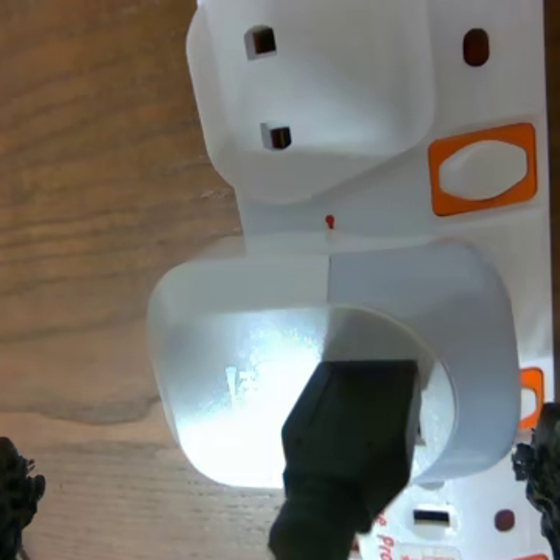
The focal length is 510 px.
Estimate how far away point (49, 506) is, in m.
0.210
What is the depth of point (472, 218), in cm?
10.0
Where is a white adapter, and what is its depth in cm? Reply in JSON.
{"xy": [372, 100], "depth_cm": 9.4}
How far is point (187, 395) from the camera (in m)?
0.096
